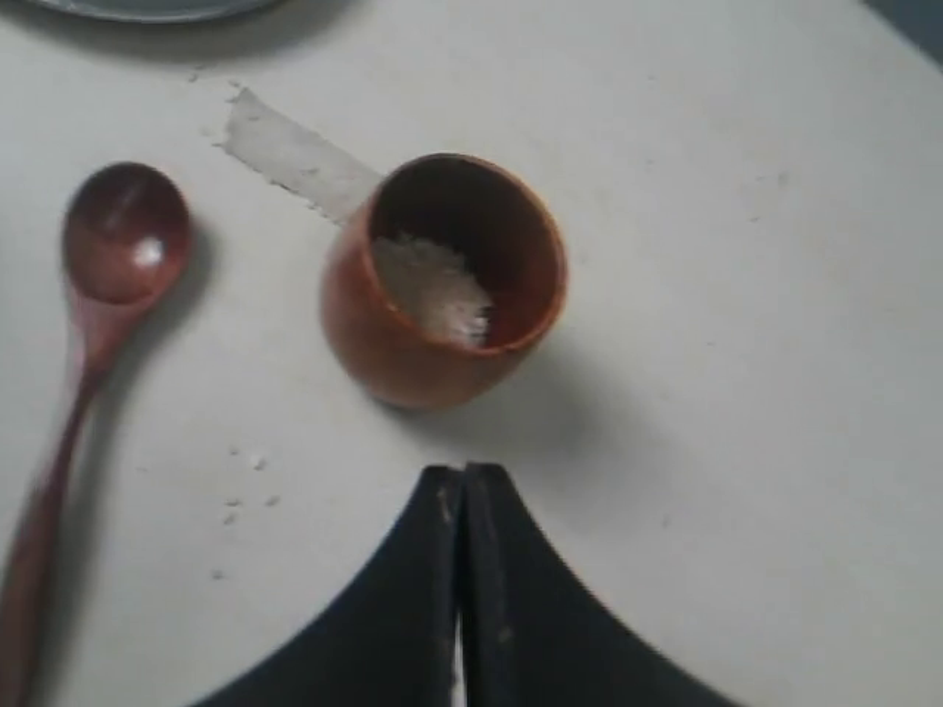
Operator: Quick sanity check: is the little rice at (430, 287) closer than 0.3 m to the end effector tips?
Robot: Yes.
